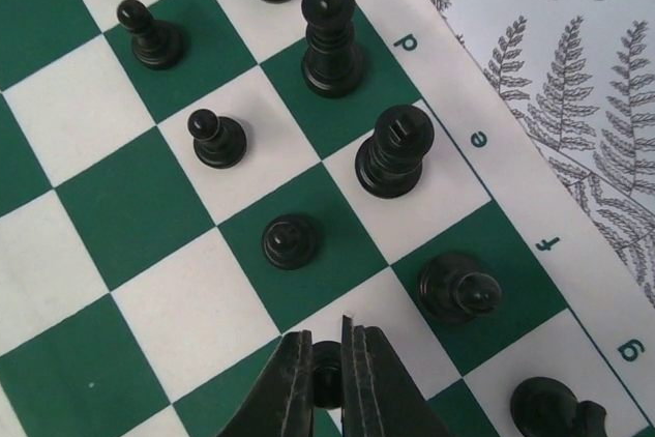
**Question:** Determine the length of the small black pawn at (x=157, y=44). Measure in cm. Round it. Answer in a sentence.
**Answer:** The object referred to as the small black pawn at (x=157, y=44) is roughly 2 cm long.

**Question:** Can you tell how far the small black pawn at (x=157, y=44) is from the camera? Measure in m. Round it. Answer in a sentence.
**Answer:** The z-distance from the camera to the small black pawn at (x=157, y=44) is 0.13 m.

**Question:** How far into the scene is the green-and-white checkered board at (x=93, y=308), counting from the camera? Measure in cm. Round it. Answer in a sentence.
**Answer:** The z-distance from the camera to the green-and-white checkered board at (x=93, y=308) is 13 cm.

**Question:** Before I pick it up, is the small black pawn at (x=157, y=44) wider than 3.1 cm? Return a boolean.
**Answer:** False

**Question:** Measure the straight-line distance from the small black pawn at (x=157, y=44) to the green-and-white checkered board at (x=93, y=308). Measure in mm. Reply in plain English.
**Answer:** Straight-line distance, the small black pawn at (x=157, y=44) to the green-and-white checkered board at (x=93, y=308): 81 mm.

